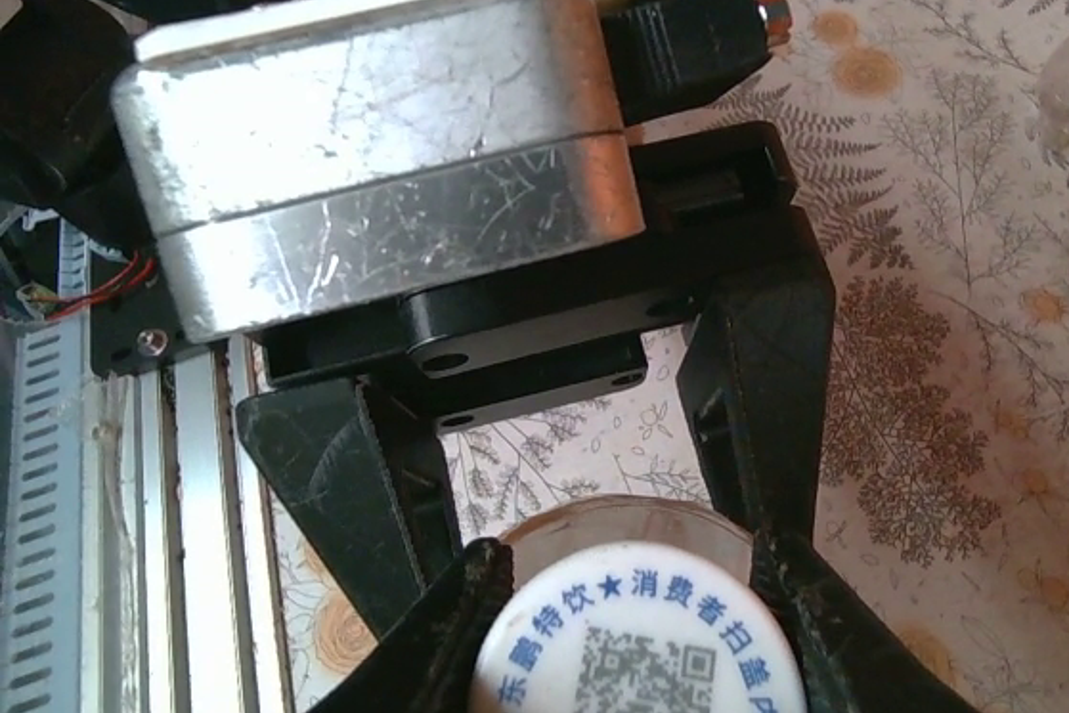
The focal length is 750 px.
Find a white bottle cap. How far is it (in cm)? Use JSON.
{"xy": [635, 658], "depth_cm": 6.6}
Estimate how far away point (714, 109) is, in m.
0.45
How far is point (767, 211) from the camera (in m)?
0.13
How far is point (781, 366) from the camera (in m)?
0.12
